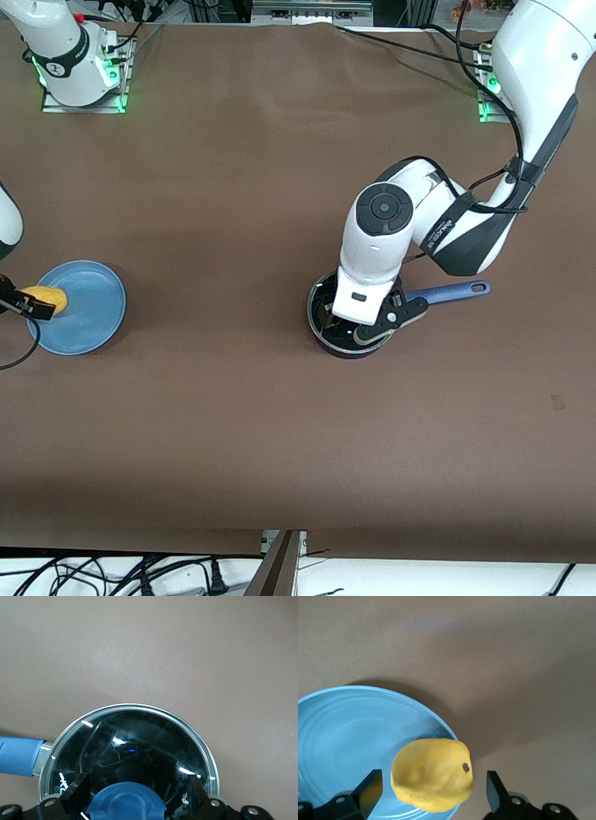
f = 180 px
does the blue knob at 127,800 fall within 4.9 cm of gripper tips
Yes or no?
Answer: yes
